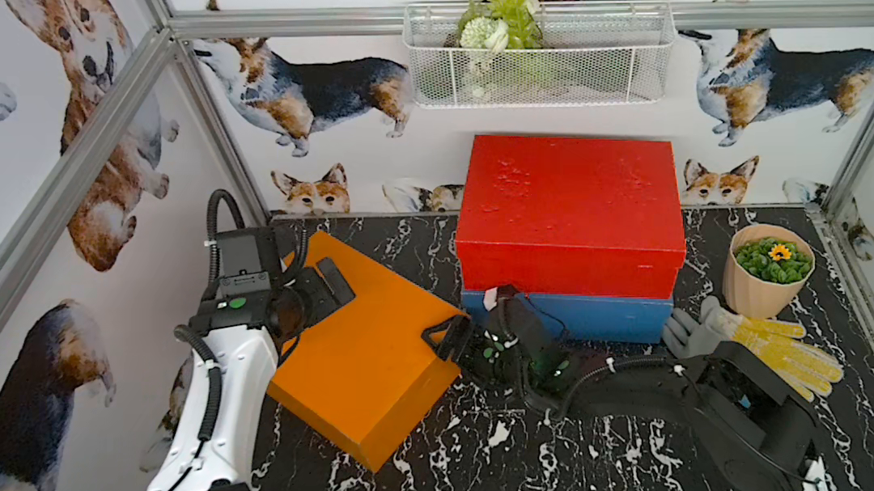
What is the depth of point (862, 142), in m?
1.13
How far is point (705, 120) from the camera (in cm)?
113.1
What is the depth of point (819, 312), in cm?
108.0
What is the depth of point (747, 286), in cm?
99.4
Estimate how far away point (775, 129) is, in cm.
114.0
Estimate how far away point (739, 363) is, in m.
0.57
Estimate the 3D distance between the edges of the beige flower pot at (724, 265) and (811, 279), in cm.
13.6
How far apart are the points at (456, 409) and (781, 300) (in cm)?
56.3
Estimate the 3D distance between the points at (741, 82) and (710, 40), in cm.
10.8
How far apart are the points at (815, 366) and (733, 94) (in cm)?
49.6
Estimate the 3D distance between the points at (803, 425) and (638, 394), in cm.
15.6
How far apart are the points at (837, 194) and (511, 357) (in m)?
0.85
